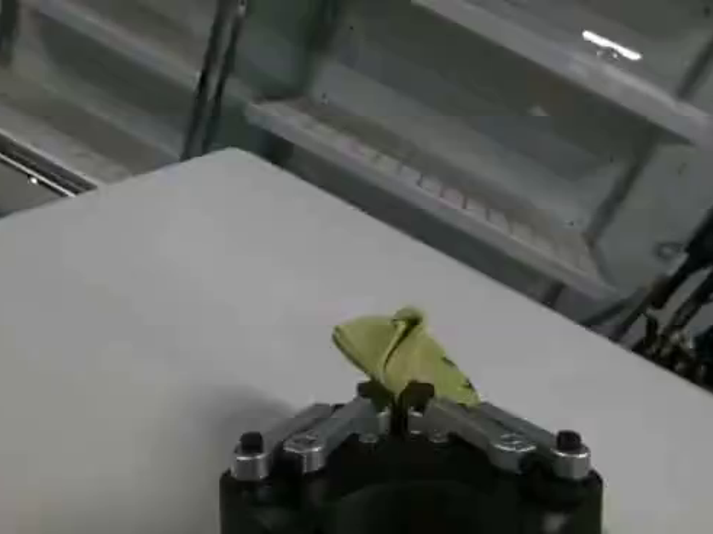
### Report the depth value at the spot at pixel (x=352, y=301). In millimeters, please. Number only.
440

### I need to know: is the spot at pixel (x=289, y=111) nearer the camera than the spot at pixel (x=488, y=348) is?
No.

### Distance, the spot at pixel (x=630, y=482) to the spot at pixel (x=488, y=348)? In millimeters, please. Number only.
160

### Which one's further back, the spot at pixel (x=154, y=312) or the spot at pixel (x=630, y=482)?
spot at pixel (x=630, y=482)

